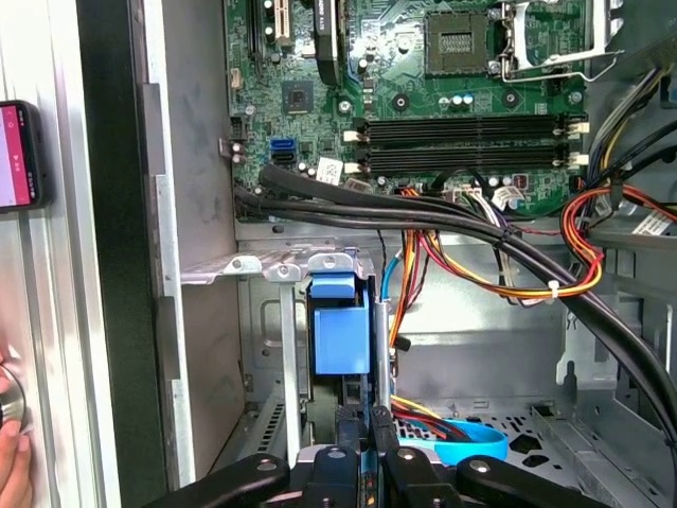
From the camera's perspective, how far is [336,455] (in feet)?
0.366

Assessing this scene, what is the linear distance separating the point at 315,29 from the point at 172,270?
152mm

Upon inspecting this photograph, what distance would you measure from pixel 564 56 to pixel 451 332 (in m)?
0.204

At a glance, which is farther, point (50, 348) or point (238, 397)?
point (50, 348)

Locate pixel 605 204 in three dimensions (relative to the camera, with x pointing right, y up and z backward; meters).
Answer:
(0.174, 0.032, -0.271)

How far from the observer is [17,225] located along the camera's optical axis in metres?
0.330

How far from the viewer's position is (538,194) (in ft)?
0.962

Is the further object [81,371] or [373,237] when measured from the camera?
[81,371]

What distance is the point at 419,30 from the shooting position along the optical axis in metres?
0.287

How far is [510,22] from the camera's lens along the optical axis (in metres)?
0.279

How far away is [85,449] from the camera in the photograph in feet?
1.128

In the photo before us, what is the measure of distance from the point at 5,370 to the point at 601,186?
18.78 inches

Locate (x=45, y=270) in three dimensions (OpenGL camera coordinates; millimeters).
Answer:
(-235, -14, -332)

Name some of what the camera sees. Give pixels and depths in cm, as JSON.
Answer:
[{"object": "disk", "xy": [340, 330], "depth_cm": 16.4}, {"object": "phone", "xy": [16, 153], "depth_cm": 31.0}]

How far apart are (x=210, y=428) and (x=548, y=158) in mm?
276

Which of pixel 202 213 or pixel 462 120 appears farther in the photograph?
pixel 462 120

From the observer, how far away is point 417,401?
1.074 feet

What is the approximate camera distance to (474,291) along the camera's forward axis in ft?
1.048
